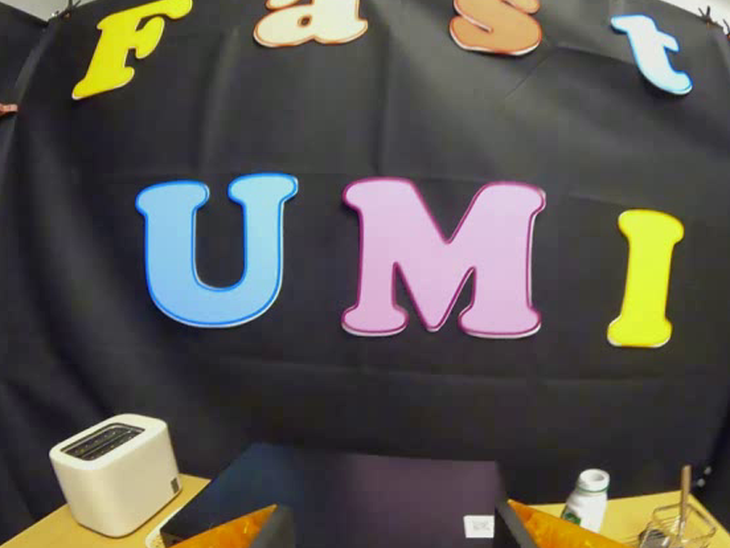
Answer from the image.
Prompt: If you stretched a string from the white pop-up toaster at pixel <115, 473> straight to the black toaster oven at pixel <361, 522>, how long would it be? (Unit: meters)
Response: Around 0.412 meters

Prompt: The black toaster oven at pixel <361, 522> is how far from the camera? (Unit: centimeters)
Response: Around 35.6 centimeters

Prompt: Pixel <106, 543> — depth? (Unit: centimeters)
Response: Around 47.2 centimeters

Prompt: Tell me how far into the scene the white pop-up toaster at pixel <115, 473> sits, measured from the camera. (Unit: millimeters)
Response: Around 508 millimeters

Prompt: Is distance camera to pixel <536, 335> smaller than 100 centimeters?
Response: Yes

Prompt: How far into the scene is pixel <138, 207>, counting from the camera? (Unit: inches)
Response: Around 30.4 inches

